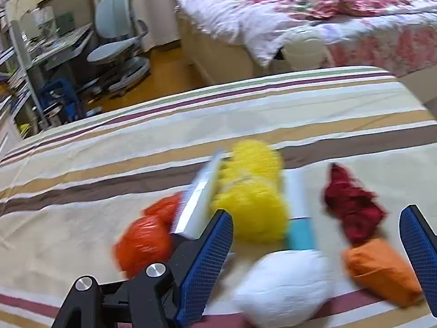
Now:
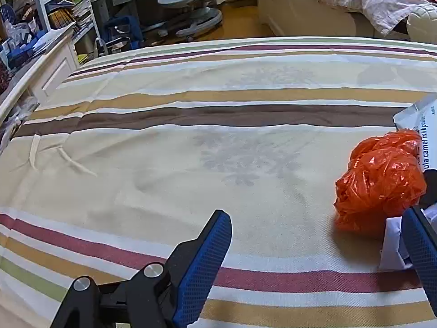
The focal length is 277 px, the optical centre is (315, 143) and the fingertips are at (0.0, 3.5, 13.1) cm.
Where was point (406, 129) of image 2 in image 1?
[179, 192]
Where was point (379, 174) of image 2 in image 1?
[128, 242]
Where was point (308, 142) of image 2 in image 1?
[129, 209]
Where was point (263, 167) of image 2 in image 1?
[99, 234]
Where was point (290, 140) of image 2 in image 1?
[117, 210]
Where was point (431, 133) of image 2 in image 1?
[196, 193]
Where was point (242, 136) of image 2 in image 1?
[91, 210]
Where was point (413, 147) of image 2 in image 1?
[167, 212]
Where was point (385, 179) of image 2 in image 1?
[129, 247]
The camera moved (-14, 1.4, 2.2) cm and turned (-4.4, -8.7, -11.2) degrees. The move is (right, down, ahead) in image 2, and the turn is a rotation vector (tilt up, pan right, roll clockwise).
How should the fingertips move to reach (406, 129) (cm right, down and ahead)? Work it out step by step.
Match in image 1: (179, 192)
Lens distortion: too large to triangulate
Depth by eye ≈ 17.3 cm
Right of the camera ≈ 5.9 cm
Down from the camera ≈ -0.9 cm
Offset = (right, down, depth) − fingertips = (5.9, -0.9, 17.3) − (0.0, 3.5, 13.1) = (5.9, -4.4, 4.2) cm
Is that point where the fingertips would close? no
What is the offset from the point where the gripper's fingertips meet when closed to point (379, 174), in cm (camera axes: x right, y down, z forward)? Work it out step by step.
Match in image 1: (128, 242)
Lens distortion: too large to triangulate
Depth by eye ≈ 14.1 cm
Right of the camera = (x − centre x) × depth ÷ focal length = (379 − 315) × 14.1 ÷ 277 = 3.3 cm
Down from the camera = (y − centre y) × depth ÷ focal length = (174 − 143) × 14.1 ÷ 277 = 1.6 cm
Offset = (right, down, depth) − fingertips = (3.3, 1.6, 14.1) − (0.0, 3.5, 13.1) = (3.3, -1.9, 1.0) cm
Is that point where the fingertips would close? maybe
